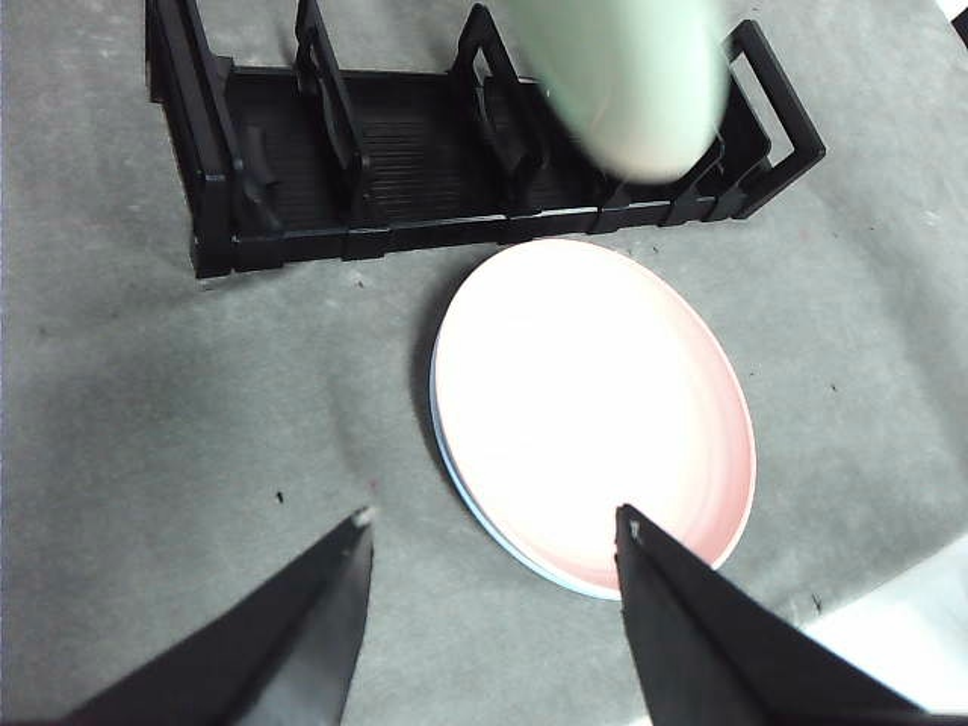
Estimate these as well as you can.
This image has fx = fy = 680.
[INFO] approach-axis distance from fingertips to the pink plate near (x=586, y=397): 26.9 cm
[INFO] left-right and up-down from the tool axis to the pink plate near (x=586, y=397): Right by 5.3 cm, down by 9.0 cm
